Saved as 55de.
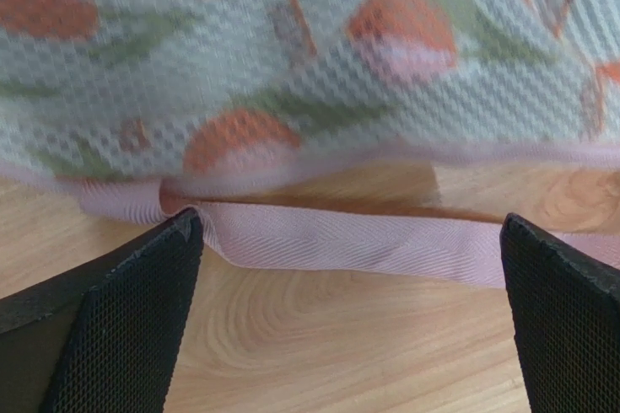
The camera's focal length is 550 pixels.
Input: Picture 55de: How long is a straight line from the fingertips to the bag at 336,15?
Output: 58mm
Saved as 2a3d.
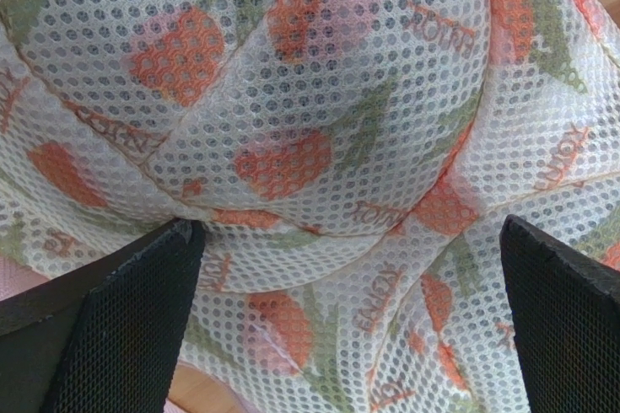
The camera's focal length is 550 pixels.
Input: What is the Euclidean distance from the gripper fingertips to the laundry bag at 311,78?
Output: 48mm
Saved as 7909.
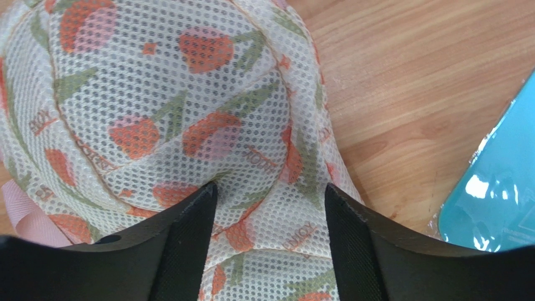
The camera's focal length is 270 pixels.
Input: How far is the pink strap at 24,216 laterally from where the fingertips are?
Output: 156mm left
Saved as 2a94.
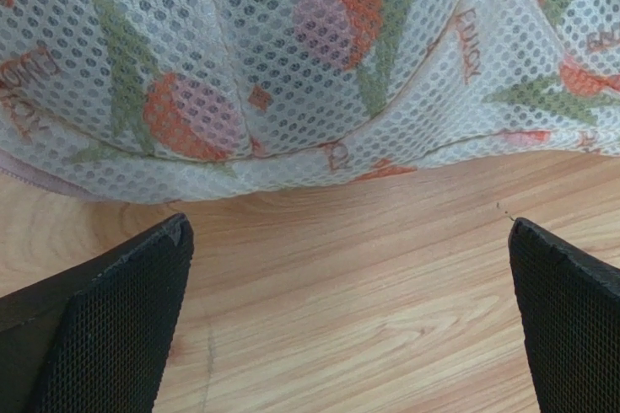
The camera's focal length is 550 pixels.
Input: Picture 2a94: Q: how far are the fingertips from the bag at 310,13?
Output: 58mm
